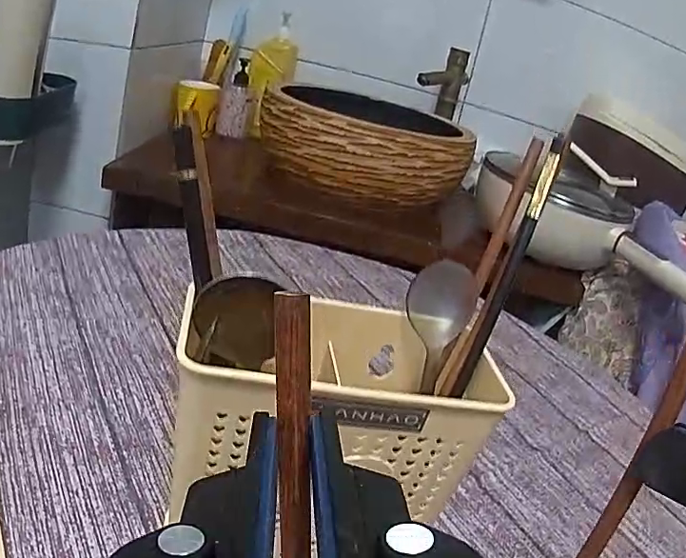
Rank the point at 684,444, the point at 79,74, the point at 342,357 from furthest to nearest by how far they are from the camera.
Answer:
1. the point at 79,74
2. the point at 342,357
3. the point at 684,444

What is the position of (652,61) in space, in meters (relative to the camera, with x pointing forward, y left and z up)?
(1.150, -0.725, 0.496)

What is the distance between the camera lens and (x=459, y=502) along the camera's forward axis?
0.389 m

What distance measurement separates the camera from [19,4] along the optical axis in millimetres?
601

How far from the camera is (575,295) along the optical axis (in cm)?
88.7

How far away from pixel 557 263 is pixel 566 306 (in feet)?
0.240

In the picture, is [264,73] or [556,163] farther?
[264,73]

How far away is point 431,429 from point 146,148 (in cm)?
89.2

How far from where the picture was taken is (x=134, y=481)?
33.0 cm

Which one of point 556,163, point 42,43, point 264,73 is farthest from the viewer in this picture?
point 264,73

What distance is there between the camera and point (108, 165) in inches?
33.58

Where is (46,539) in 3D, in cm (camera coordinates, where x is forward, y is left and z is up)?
(26.8, 16.0, -14.5)

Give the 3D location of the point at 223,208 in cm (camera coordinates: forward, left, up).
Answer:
(86.0, 17.9, 10.7)

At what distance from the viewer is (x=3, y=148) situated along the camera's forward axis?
709 millimetres

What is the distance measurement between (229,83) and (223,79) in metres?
0.066

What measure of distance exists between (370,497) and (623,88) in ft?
4.434

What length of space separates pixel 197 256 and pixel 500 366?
415mm

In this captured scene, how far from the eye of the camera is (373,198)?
0.903m

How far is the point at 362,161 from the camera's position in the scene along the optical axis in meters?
0.858

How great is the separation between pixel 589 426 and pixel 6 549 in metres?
0.498

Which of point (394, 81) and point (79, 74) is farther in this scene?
point (394, 81)

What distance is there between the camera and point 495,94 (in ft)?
3.959

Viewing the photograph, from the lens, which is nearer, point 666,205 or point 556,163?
point 556,163
